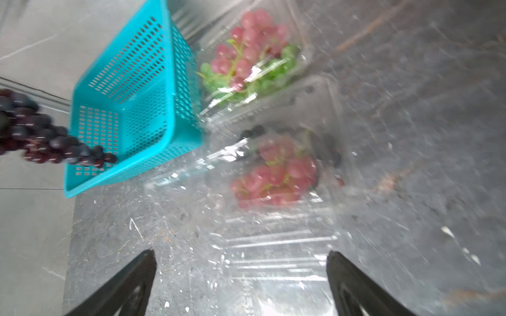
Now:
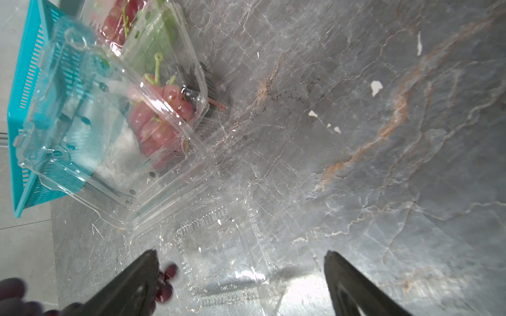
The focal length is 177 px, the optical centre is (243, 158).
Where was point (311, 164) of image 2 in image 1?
[434, 279]
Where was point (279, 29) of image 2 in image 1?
[422, 133]
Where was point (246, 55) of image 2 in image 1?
[375, 140]
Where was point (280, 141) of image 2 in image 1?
[399, 240]
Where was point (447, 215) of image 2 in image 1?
out of view
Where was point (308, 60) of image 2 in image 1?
[453, 177]
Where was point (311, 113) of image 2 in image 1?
[445, 229]
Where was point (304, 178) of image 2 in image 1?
[423, 288]
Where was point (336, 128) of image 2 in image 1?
[475, 257]
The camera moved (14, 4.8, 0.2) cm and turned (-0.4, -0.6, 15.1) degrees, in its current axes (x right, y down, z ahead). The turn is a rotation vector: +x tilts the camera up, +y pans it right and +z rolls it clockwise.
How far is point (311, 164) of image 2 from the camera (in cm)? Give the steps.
Match in image 1: (434, 279)
Lens distortion: small, but non-square pixels can throw off triangulation
Depth by eye ≈ 16.2 cm
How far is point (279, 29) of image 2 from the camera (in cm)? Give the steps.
Match in image 1: (422, 133)
Lens distortion: small, but non-square pixels can throw off triangulation
Depth by eye ≈ 18.0 cm
